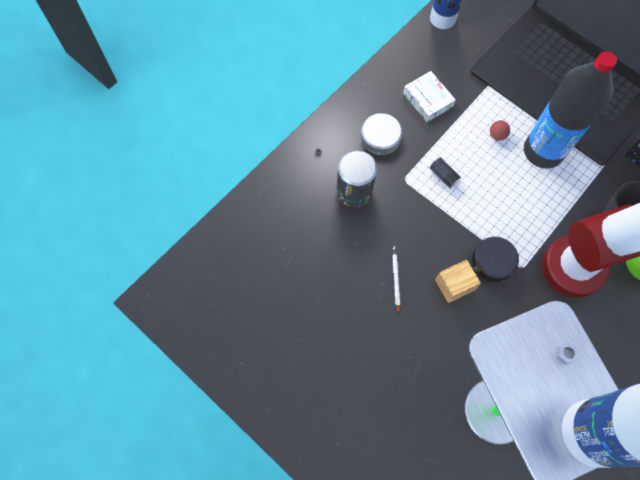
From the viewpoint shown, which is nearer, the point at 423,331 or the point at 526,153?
the point at 423,331

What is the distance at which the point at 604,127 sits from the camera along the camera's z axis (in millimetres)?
1348

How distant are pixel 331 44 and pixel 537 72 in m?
1.169

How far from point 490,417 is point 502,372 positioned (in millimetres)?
297

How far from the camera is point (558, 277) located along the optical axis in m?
1.207

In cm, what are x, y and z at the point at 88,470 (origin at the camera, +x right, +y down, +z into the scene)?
(-68.3, 68.0, 187.4)

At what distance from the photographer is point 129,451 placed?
1894mm

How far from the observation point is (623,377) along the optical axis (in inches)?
46.31

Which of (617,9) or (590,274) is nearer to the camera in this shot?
(590,274)

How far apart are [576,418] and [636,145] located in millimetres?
710

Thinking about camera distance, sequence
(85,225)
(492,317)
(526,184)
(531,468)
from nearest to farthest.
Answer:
1. (531,468)
2. (492,317)
3. (526,184)
4. (85,225)

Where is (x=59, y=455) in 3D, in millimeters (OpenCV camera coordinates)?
(-774, 641, 1888)

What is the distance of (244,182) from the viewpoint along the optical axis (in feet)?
4.300

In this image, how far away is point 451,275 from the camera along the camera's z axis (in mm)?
1192

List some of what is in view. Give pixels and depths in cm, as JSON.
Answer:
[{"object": "ball", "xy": [499, 130], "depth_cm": 131.3}, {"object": "block", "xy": [457, 281], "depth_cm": 118.8}]

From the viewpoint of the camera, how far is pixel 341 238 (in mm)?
1269

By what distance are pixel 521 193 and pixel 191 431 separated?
121.1cm

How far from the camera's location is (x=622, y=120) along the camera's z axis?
4.445 feet
